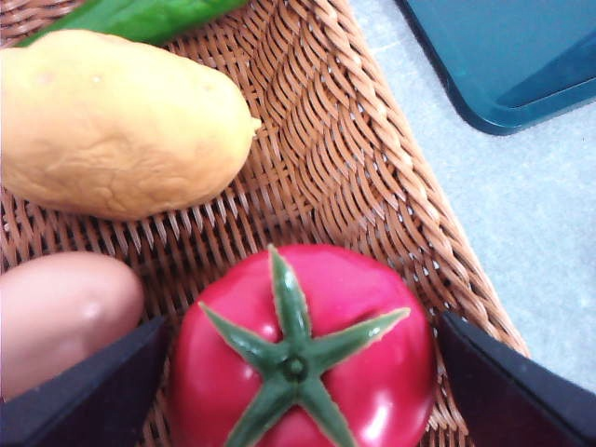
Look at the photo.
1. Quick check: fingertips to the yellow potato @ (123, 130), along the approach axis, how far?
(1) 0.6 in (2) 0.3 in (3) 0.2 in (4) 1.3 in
(4) 1.3 in
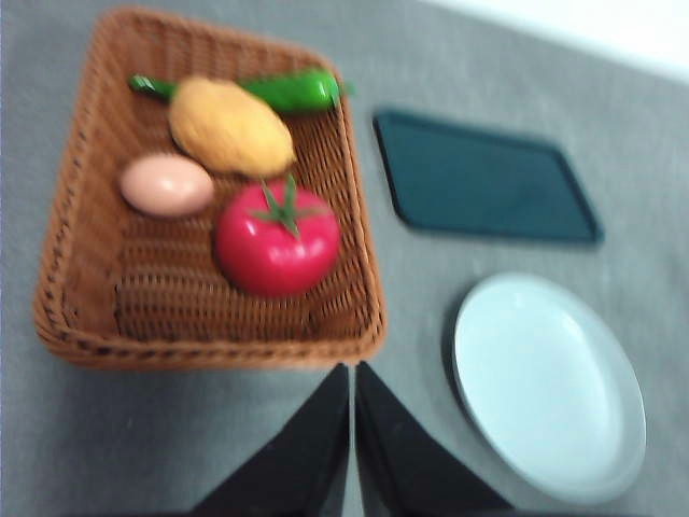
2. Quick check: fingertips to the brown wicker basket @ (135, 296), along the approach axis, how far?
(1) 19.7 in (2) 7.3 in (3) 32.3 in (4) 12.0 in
(2) 7.3 in
